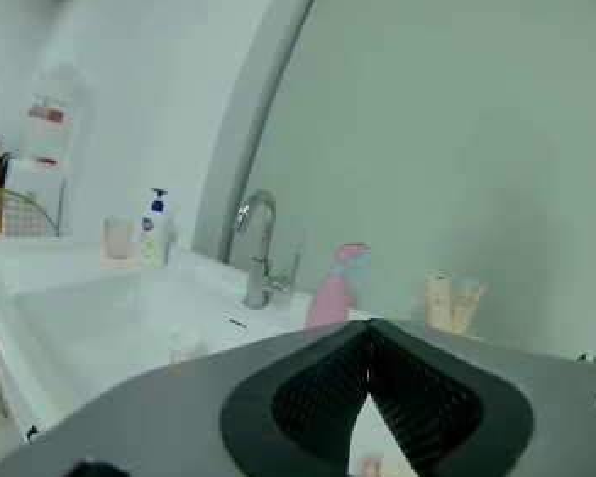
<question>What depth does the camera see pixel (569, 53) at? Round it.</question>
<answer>Maybe 15 in.</answer>
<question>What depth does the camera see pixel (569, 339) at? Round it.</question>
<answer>Maybe 19 in.</answer>
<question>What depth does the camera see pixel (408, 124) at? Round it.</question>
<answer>Maybe 25 in.</answer>
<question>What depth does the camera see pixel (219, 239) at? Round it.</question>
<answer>Maybe 33 in.</answer>
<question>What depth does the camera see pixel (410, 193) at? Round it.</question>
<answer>Maybe 25 in.</answer>
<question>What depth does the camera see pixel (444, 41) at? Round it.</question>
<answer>Maybe 22 in.</answer>
